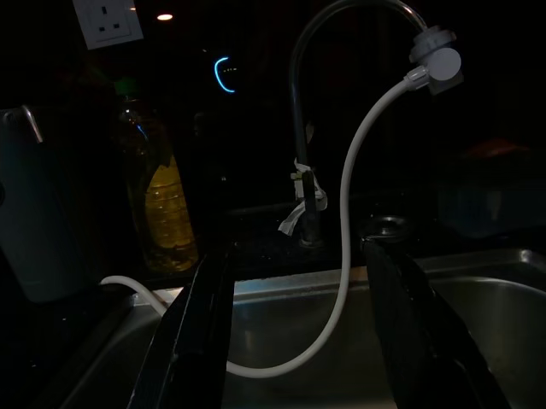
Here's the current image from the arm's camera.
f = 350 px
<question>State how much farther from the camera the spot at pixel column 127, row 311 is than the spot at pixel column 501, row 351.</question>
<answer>It's 2.4in deeper.</answer>
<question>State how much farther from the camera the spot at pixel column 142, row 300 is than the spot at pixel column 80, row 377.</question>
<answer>It's 4.3in deeper.</answer>
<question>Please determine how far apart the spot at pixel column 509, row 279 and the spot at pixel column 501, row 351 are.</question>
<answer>The distance is about 3.2in.</answer>
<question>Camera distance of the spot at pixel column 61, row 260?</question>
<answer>The depth is 16.8in.</answer>
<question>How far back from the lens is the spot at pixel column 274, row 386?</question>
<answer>Estimated at 17.4in.</answer>
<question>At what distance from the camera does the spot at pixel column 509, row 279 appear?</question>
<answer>The camera is 15.1in from the spot at pixel column 509, row 279.</answer>
